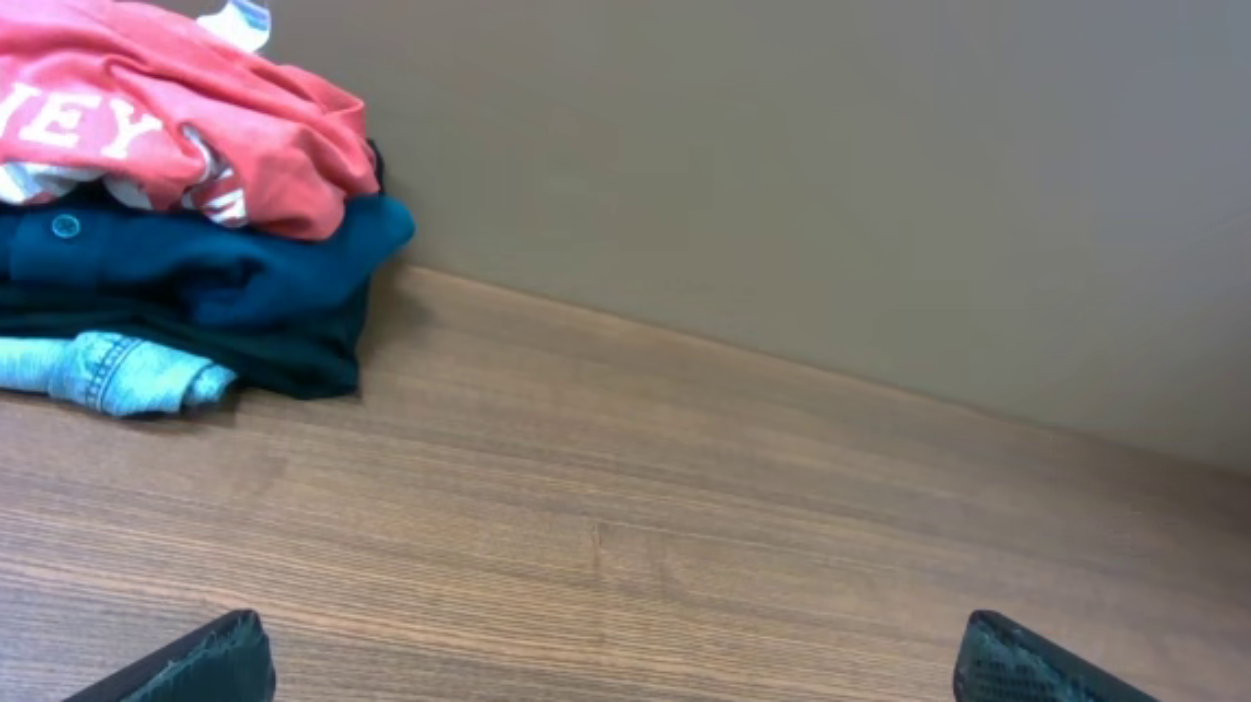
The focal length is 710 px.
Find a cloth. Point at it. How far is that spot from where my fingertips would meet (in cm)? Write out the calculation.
Where the fingertips would meet: pixel (614, 646), depth ≈ 9.5 cm
Cloth: pixel (101, 370), depth ≈ 33.5 cm
Forward = object depth − fingertip depth = 33.5 − 9.5 = 24.0 cm
Right of the fingertips ≈ -24.7 cm
Down from the fingertips ≈ -4.5 cm
Straight-line distance = √(forward² + right² + down²) = √(24.0² + (-24.7)² + (-4.5)²) = 34.7 cm
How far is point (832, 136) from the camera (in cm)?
55.4
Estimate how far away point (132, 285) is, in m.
0.347
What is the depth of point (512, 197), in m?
0.570
